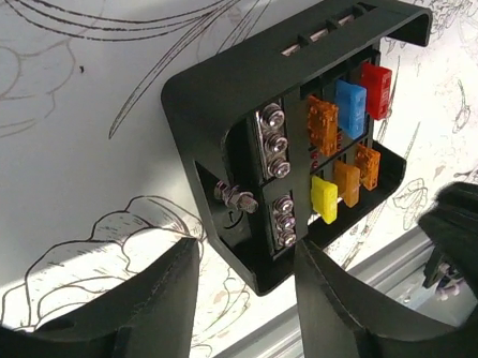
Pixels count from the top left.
Q: how far are the fingertips from the fuse box @ <272, 117>?
5 cm.
How much more must the gripper move forward for its fingers to be level with the small orange fuse @ <322, 124>?
2 cm.
L/R offset to the small orange fuse @ <322, 124> from the tips?
3 cm right.
